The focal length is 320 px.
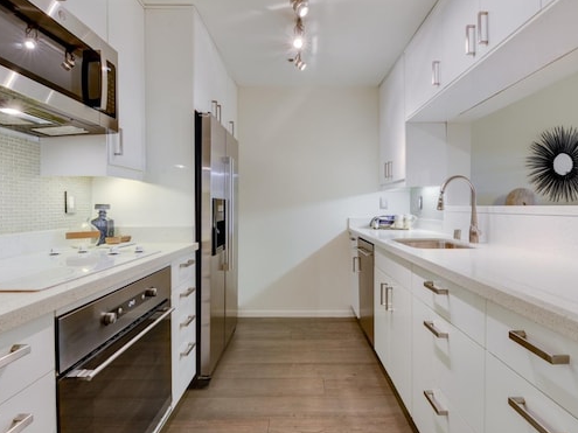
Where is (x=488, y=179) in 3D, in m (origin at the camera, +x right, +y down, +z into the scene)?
(1.29, -0.24, 2.03)

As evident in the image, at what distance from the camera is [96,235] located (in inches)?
71.7

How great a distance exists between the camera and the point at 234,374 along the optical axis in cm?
221

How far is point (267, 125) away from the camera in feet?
10.9

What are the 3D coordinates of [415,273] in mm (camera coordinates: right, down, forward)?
(601, 270, 1514)

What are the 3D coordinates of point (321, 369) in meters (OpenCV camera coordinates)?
(0.23, 1.05, 2.24)

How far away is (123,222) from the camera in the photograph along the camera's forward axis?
201cm

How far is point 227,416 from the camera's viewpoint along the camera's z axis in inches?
70.2

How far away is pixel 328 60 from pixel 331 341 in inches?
92.5

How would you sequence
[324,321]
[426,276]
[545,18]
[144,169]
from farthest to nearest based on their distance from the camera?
[324,321]
[144,169]
[426,276]
[545,18]

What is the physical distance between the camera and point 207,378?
2083mm

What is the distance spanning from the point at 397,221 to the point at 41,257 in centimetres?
257

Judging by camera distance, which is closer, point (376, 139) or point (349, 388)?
point (349, 388)

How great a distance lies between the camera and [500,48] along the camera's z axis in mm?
1266

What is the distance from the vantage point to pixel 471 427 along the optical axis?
3.36 ft

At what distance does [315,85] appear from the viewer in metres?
3.24

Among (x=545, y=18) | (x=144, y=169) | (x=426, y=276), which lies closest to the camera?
(x=545, y=18)

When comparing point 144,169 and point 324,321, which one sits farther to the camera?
point 324,321

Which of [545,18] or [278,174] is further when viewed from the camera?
[278,174]

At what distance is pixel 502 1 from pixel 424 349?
1464 millimetres

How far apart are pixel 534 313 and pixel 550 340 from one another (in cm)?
6

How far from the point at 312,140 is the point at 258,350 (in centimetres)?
204

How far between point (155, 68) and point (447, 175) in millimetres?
2188
